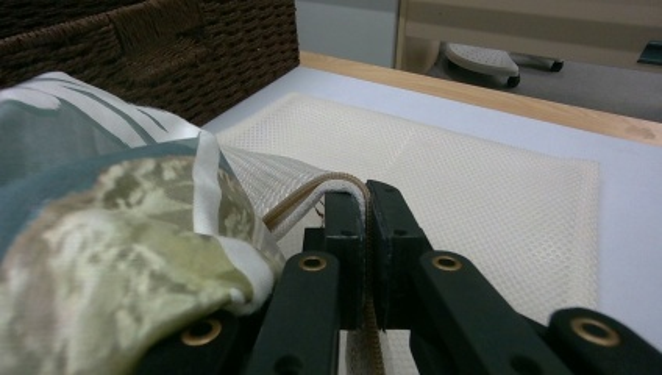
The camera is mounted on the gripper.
> The basket @ (158, 53) — depth? Answer in a sentence.
Along the camera's viewing axis, the basket @ (158, 53) is 282 millimeters out.
> Which is the more distant of the surface at (623, 260) and the surface at (213, 219)? Answer in a sentence.
Ranking the surface at (623, 260) and the surface at (213, 219) by depth, the farther comes out as the surface at (623, 260).
> What depth does the camera see the surface at (628, 171) at? Answer in a sentence.
The camera's distance to the surface at (628, 171) comes out to 263 millimeters.
> What's the depth to the surface at (637, 58)? Answer in a sentence.
Along the camera's viewing axis, the surface at (637, 58) is 1020 millimeters out.
> Tell me the depth offset from the surface at (427, 132) to the surface at (637, 69). Answer in a sentence.
Along the viewing axis, the surface at (637, 69) lies beyond the surface at (427, 132) by 721 millimeters.
> Checking: how far is the surface at (116, 213) from my camera right now? Answer in a sentence.
Along the camera's viewing axis, the surface at (116, 213) is 68 millimeters out.
